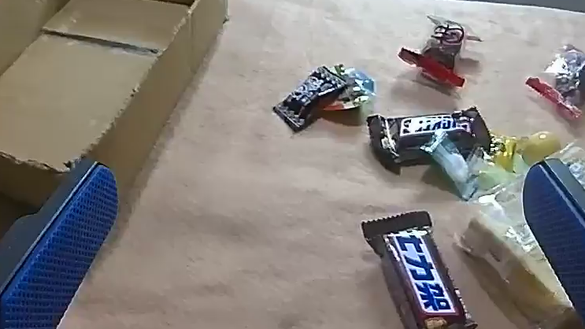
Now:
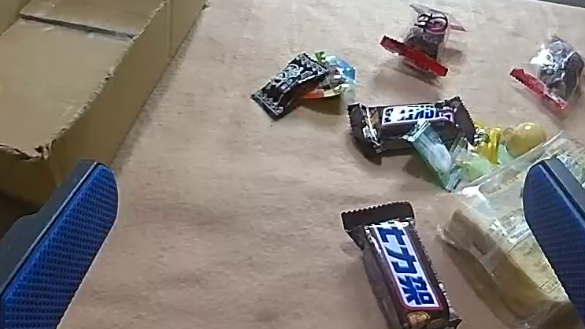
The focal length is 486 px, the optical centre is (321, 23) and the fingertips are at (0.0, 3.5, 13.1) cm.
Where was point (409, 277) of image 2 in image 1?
[427, 284]
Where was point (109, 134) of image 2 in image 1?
[135, 147]
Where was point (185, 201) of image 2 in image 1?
[210, 213]
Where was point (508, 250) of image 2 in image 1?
[522, 257]
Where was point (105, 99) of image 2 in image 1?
[130, 115]
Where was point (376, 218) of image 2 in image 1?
[395, 227]
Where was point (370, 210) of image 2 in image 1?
[389, 219]
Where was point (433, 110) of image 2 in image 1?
[450, 120]
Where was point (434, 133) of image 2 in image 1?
[451, 143]
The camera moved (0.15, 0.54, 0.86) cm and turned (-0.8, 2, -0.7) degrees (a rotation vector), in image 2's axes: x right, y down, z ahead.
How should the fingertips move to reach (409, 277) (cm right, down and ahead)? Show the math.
Same point in image 1: (427, 284)
Lens distortion: too large to triangulate
Depth by eye ≈ 20.5 cm
Right of the camera ≈ 4.2 cm
Down from the camera ≈ 12.1 cm
From the fingertips = (right, down, depth) - fingertips = (4.2, 12.1, 20.5) - (0.0, 3.5, 13.1) = (4.2, 8.6, 7.4) cm
Between the fingers? no
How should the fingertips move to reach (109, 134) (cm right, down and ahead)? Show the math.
Same point in image 1: (135, 147)
Lens distortion: too large to triangulate
Depth by eye ≈ 24.8 cm
Right of the camera ≈ -11.8 cm
Down from the camera ≈ 6.2 cm
From the fingertips = (right, down, depth) - fingertips = (-11.8, 6.2, 24.8) - (0.0, 3.5, 13.1) = (-11.8, 2.7, 11.7) cm
Between the fingers? no
